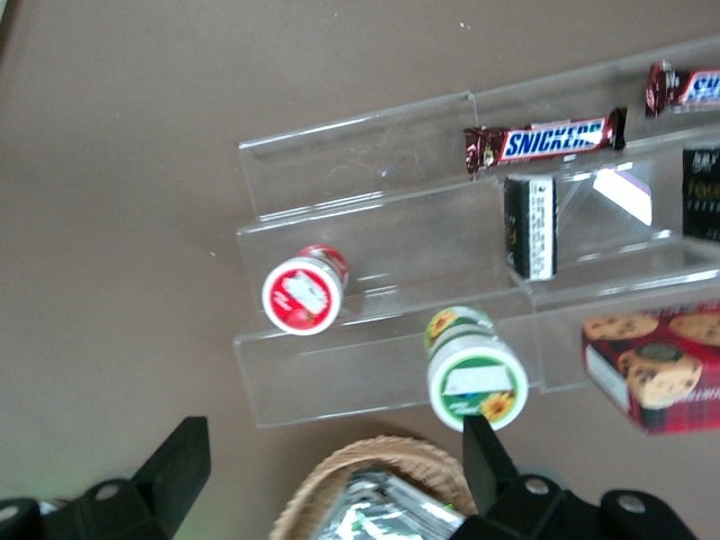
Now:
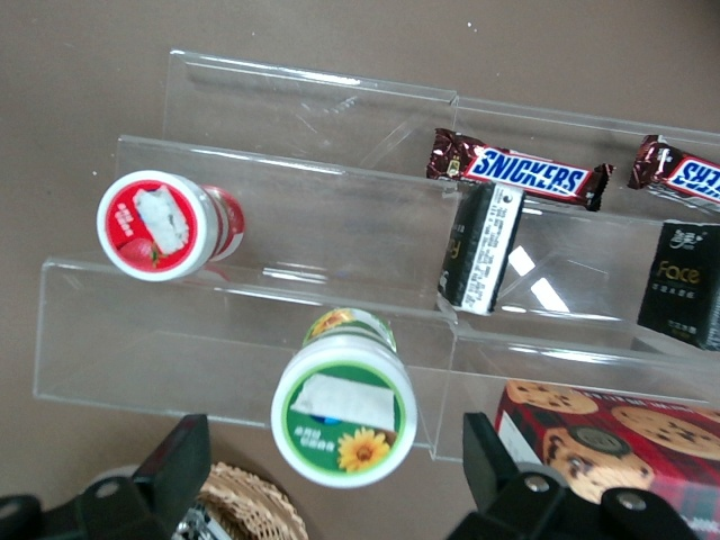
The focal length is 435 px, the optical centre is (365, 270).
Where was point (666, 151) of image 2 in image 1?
[673, 74]
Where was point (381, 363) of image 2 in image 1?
[490, 351]
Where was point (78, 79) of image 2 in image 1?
[177, 189]
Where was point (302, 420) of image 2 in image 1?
[452, 399]
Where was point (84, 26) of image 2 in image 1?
[167, 148]
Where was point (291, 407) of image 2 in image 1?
[443, 394]
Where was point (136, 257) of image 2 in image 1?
[298, 322]
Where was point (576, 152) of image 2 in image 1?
[590, 98]
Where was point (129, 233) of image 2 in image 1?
[288, 308]
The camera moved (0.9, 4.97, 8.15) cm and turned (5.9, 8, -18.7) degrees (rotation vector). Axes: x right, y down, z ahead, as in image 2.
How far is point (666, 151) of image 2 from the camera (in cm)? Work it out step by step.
In image 1: (673, 74)
Lens distortion: small
Without the rotation = (673, 74) rotated by (-5.9, -8, 18.7) degrees = (617, 225)
Shift in y = 225 - 151 = 74 px
Pixels from centre = 225 - 270 = -45 px
Depth = (focal length * move down - pixels from centre * move ahead) / shift = (435 * 4.97 - (-45) * 8.15) / 74 = (2161.95 - (-366.75)) / 74 = 2528.7 / 74 = 34.2 cm
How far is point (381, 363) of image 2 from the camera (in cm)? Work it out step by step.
In image 1: (490, 351)
Lens distortion: small
Without the rotation = (490, 351) rotated by (-5.9, -8, 18.7) degrees = (390, 422)
Shift in y = 422 - 363 = 59 px
Pixels from centre = 422 - 270 = 152 px
Depth = (focal length * move down - pixels from centre * move ahead) / shift = (435 * 4.97 - 152 * 8.15) / 59 = (2161.95 - 1238.8) / 59 = 923.15 / 59 = 15.6 cm
